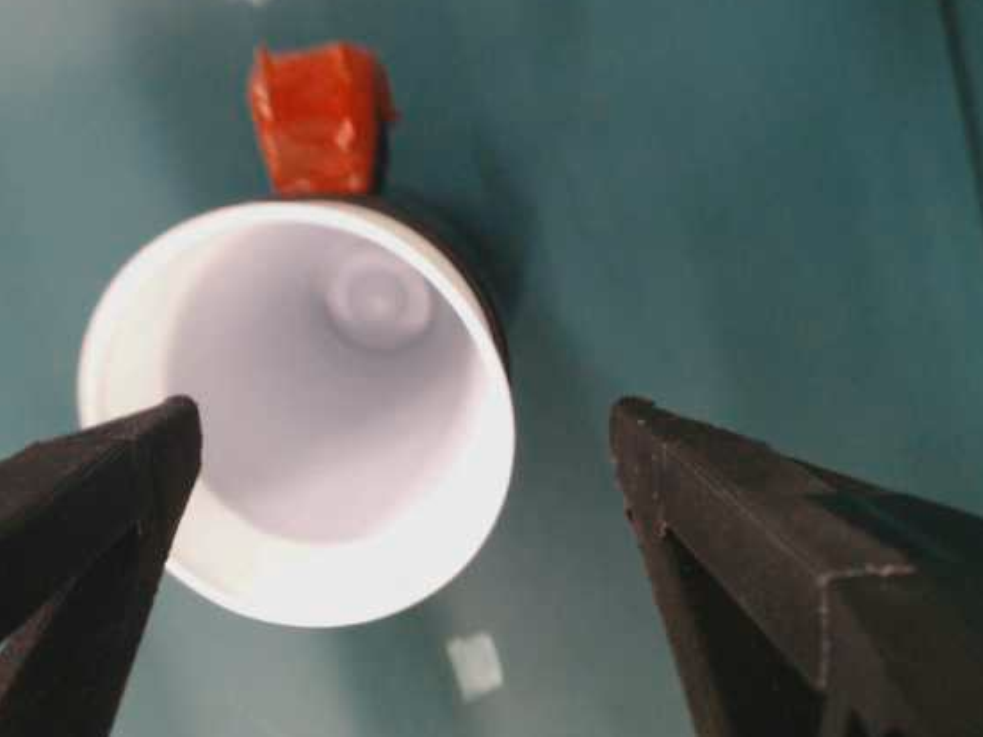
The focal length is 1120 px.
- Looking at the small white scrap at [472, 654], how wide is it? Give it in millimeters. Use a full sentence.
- Width-wise, the small white scrap at [472, 654] comes in at 13 millimeters.
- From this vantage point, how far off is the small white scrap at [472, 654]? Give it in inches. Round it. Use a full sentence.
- Seen from the camera, the small white scrap at [472, 654] lies at a depth of 12 inches.
